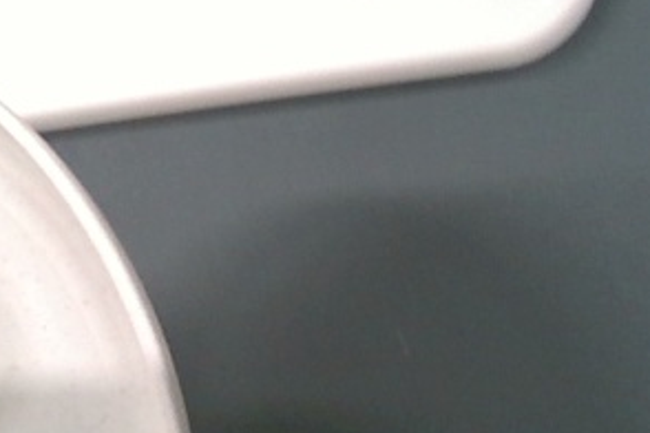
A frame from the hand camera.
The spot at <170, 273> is 0mm above the table.
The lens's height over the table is 330mm.
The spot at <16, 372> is 177mm above the table.
